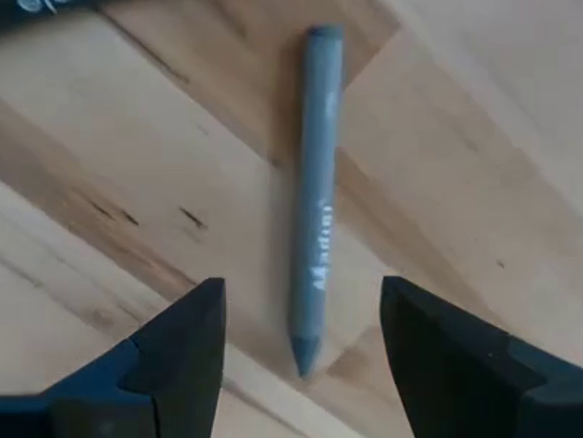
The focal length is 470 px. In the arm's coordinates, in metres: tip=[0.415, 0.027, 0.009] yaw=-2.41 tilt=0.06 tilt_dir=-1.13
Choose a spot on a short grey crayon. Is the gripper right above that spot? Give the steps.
Short grey crayon: pixel (311, 200)
Spot straight below the gripper: (306, 277)
Gap right in the image ≈ 0.000 m
Gap up in the image ≈ 0.020 m
Image right, in the arm's axes = (cos(yaw), sin(yaw)) = (cos(-2.41), sin(-2.41)) = (-0.744, -0.668)
Image up, in the arm's axes = (-sin(yaw), cos(yaw)) = (0.668, -0.744)
Move = gap right × image right + gap up × image up = 0.000 × (-0.744, -0.668) + 0.020 × (0.668, -0.744) = (0.013, -0.015) m
Target = tip + move = (0.415, 0.027) + (0.013, -0.015) = (0.428, 0.012) m
Distance to move = √(0.013² + (-0.015)²) = 0.01985 m
Lined up (within 0.02 m)? 0.01985 < 0.02, so yes
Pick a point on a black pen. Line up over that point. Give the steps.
Black pen: pixel (8, 8)
Spot straight below the gripper: (306, 277)
Gap right in the image ≈ -0.061 m
Gap up in the image ≈ 0.062 m
Image right, in the arm's axes = (cos(yaw), sin(yaw)) = (cos(-2.41), sin(-2.41)) = (-0.744, -0.668)
Image up, in the arm's axes = (-sin(yaw), cos(yaw)) = (0.668, -0.744)
Move = gap right × image right + gap up × image up = -0.061 × (-0.744, -0.668) + 0.062 × (0.668, -0.744) = (0.087, -0.005) m
Target = tip + move = (0.415, 0.027) + (0.087, -0.005) = (0.502, 0.022) m
Distance to move = √(0.087² + (-0.005)²) = 0.087 m
Lined up before moving (within 0.02 m)? 0.087 ≥ 0.02, so no
